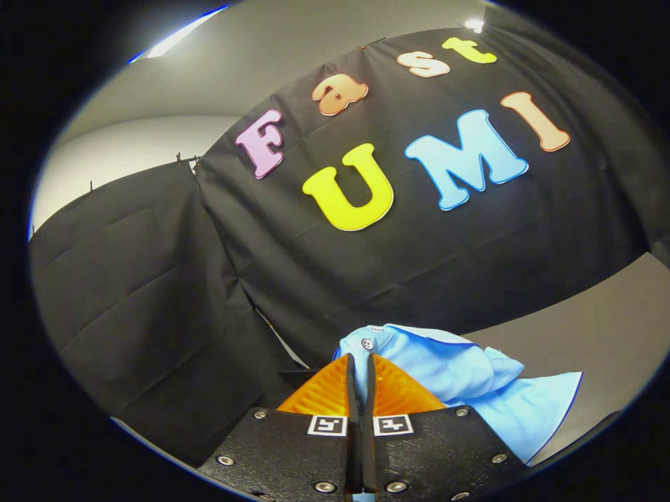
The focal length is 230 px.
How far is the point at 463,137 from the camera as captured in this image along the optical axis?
58.3 cm

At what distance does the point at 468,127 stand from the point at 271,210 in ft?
2.75

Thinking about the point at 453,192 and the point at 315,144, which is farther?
the point at 315,144

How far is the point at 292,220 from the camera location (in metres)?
0.91

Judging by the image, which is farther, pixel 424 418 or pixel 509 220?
pixel 509 220

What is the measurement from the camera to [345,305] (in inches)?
35.16

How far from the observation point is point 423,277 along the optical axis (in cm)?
77.4

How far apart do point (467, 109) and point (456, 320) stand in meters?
0.92

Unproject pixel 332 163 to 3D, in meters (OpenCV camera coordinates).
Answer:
(-0.018, -0.386, 0.823)

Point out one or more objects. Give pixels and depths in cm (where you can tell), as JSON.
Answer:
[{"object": "black cloth wall", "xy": [401, 265], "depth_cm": 79.8}, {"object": "pale wall", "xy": [122, 146]}, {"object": "light blue garment", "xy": [464, 380]}]

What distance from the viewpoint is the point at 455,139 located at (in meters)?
0.60

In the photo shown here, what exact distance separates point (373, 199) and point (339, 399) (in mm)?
777

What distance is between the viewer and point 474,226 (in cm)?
65.9

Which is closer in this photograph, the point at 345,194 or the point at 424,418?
the point at 424,418

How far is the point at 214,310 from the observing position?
0.83 metres

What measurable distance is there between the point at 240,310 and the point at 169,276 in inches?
13.99

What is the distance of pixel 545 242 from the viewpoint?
1.756 ft

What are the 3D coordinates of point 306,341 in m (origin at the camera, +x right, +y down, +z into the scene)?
(-0.138, 0.451, 0.930)
